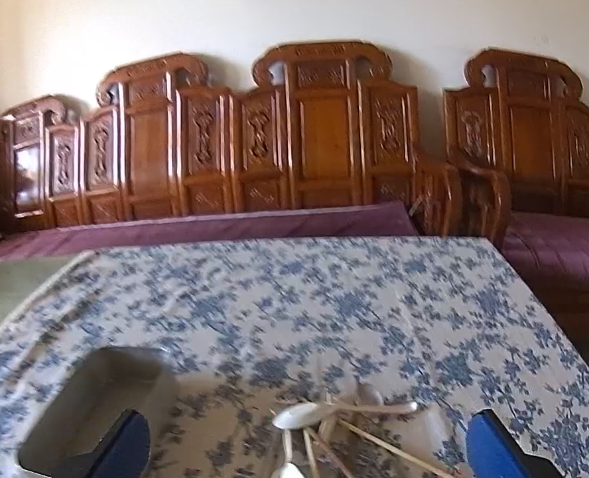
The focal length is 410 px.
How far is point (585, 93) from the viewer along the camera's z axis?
4.443 ft

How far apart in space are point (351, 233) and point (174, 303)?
70.5 cm

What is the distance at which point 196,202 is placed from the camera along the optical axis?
5.274ft

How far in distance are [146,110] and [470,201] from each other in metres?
1.302

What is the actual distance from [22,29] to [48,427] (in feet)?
6.913

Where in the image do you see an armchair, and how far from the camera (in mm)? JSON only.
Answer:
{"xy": [561, 229], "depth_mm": 1190}

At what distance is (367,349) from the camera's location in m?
0.520

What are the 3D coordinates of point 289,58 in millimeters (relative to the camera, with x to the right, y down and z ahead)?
(-23, -707, 1480)

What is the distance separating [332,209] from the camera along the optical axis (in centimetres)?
148.9

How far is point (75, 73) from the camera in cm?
161.9

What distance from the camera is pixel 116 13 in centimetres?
151.5

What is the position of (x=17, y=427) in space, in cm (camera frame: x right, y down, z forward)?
(-36.2, 22.4, 39.5)

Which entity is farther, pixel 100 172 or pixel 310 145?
pixel 100 172

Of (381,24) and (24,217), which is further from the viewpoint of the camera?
(24,217)

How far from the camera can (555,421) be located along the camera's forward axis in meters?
0.355

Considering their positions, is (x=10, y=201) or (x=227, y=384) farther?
(x=10, y=201)

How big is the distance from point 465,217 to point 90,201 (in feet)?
4.972

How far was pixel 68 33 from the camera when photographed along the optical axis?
155.5 centimetres
